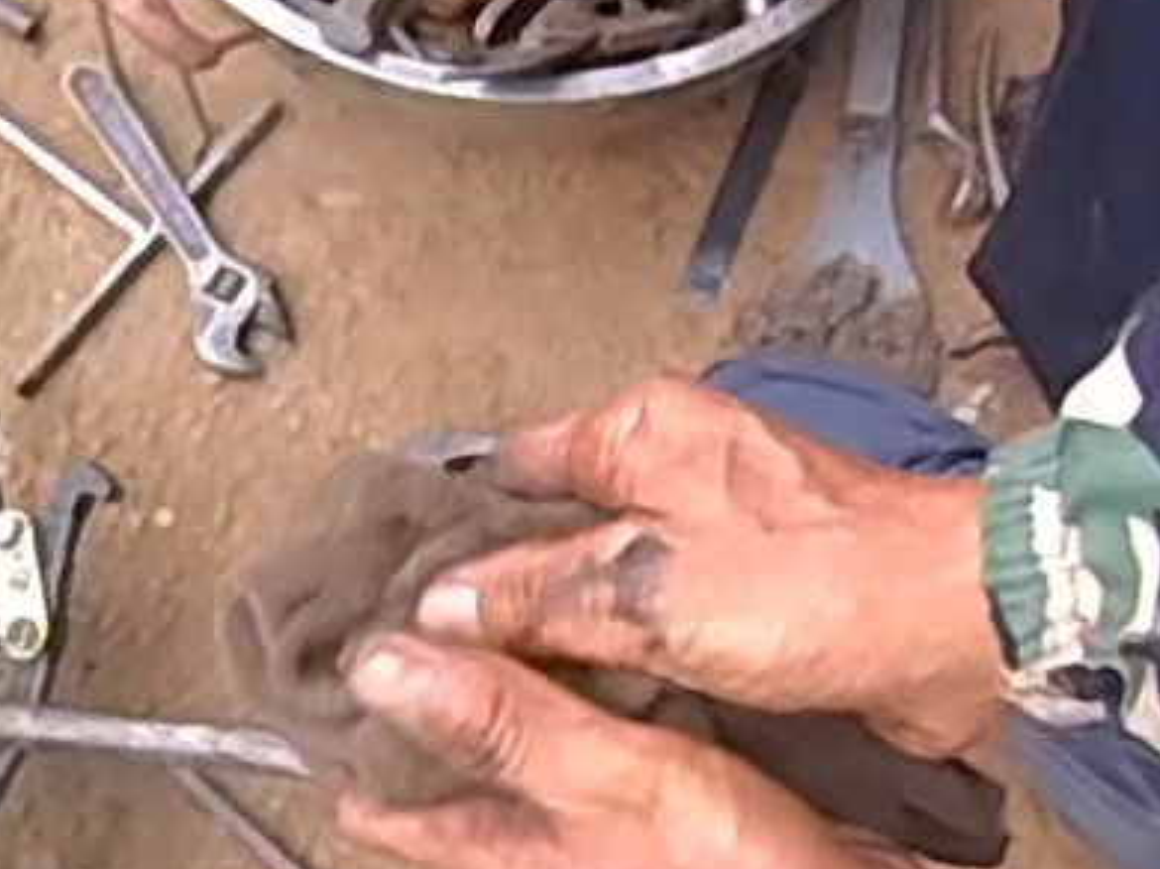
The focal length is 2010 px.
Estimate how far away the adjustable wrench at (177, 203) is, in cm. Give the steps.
Opposite edges: (97, 62), (254, 376)
Real size across the view ≈ 14.1 cm
Size in pixels = sqrt((254 - 97)^2 + (376 - 62)^2) = 351 px
Depth = focal length * real size / size in pixels = 2010 * 14.1 / 351 = 80.7 cm
